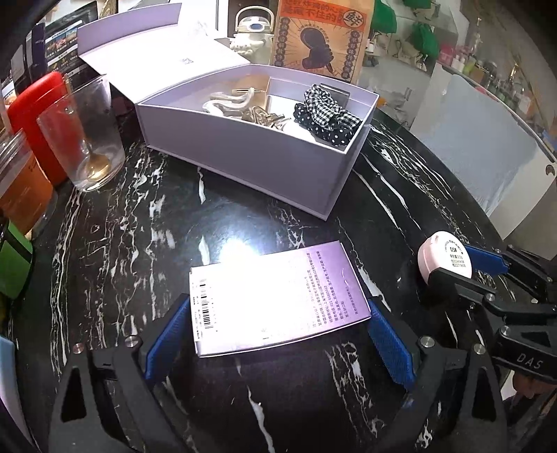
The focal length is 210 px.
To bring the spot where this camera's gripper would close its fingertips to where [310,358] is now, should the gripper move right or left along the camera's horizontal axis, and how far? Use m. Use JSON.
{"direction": "right", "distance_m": 0.018}

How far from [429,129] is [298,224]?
1.745 m

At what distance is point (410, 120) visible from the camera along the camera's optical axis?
4.997 feet

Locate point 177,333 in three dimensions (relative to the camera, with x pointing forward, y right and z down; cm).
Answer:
(8.5, -4.7, 4.6)

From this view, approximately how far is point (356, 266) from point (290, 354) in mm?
73

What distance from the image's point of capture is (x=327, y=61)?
257 millimetres

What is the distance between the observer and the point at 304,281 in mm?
107

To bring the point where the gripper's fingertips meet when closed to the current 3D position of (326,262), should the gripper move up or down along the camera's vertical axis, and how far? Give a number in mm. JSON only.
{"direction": "up", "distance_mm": 20}

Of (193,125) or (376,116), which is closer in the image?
(193,125)

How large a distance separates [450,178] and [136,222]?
0.388 metres

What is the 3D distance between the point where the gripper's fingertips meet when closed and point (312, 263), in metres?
0.032

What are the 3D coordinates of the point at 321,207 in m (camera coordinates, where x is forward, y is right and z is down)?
(0.151, 0.032, -0.021)

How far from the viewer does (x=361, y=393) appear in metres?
0.090

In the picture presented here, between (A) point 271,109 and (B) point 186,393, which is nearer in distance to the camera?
(B) point 186,393

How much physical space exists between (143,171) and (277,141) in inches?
5.73

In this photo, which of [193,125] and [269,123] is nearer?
[193,125]

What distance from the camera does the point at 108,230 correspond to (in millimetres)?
137

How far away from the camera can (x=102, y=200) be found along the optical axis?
6.09 inches

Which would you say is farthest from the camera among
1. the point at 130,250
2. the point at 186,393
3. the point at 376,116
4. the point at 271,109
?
the point at 376,116

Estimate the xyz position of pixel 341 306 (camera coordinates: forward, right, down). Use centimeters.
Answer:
(10.0, 3.2, 3.5)

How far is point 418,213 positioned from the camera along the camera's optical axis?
0.176 m

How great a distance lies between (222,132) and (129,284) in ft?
0.415

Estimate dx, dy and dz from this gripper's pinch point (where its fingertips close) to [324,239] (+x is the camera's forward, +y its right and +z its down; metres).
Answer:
(0.018, 0.034, -0.032)

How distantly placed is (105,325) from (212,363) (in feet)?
0.256

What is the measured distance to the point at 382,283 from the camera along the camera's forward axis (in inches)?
5.18

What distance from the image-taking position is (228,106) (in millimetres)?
191

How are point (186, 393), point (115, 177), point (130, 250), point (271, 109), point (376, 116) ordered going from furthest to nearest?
point (376, 116) → point (271, 109) → point (115, 177) → point (130, 250) → point (186, 393)
